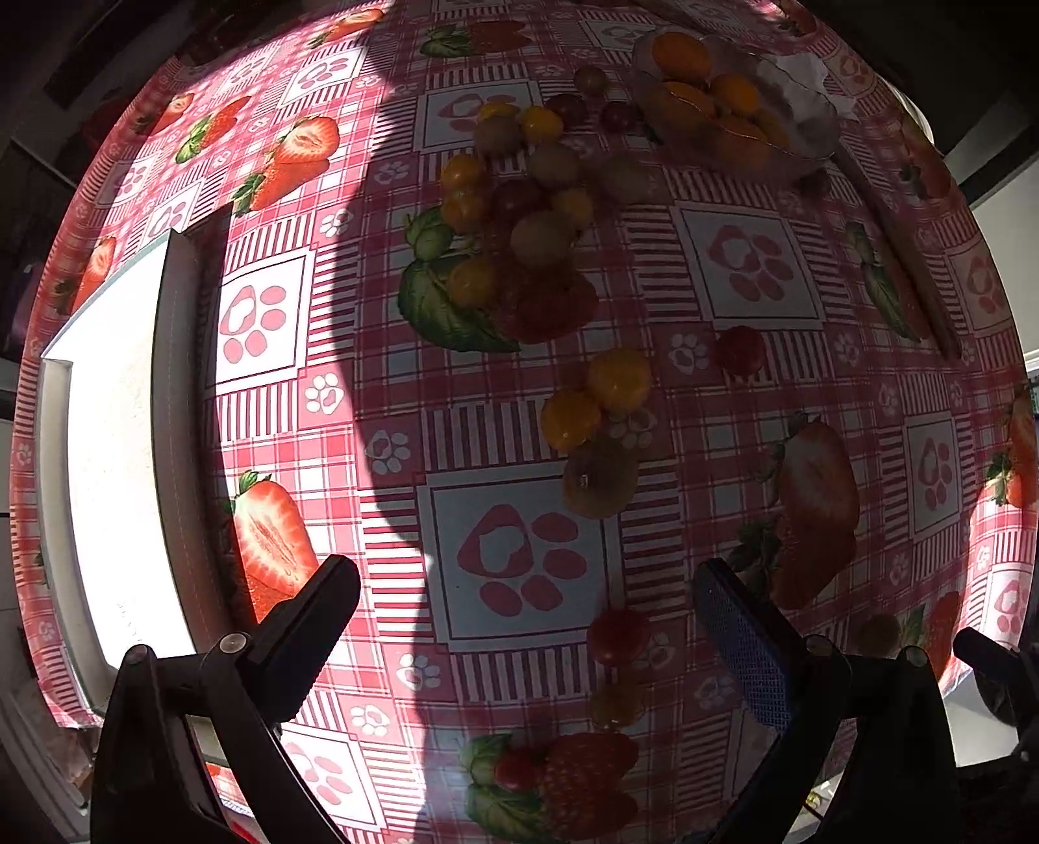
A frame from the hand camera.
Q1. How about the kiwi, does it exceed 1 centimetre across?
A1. Yes

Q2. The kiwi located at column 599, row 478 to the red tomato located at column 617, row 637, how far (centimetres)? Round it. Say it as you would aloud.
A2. Six centimetres

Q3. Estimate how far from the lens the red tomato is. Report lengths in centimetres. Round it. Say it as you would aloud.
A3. Thirteen centimetres

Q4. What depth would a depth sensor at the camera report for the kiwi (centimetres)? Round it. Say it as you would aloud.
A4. Thirteen centimetres

